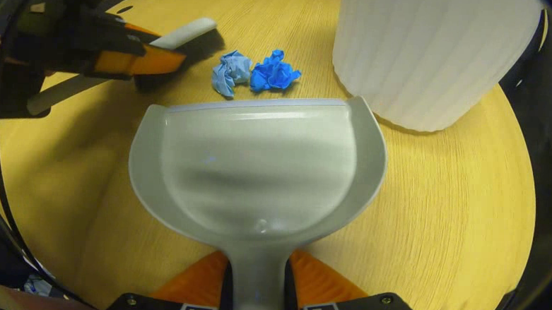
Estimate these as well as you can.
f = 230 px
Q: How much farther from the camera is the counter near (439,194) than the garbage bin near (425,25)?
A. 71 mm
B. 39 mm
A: A
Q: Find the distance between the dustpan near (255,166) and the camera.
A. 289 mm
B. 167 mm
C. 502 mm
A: B
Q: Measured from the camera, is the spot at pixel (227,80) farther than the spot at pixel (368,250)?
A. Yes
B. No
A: A
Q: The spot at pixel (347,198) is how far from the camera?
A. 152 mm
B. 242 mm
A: A
